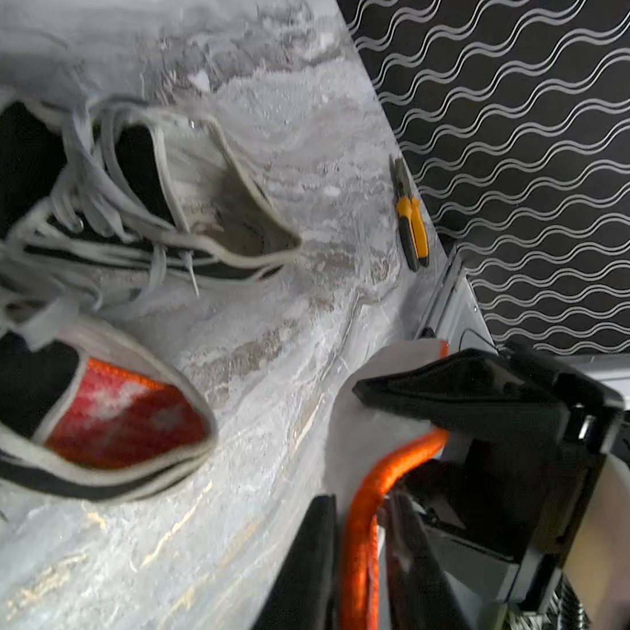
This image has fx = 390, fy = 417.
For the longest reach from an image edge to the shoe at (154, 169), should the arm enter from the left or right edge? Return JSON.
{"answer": "right"}
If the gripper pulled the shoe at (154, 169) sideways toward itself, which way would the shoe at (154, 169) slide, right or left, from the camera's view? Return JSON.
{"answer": "right"}
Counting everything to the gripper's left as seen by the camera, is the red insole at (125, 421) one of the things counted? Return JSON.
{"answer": "yes"}
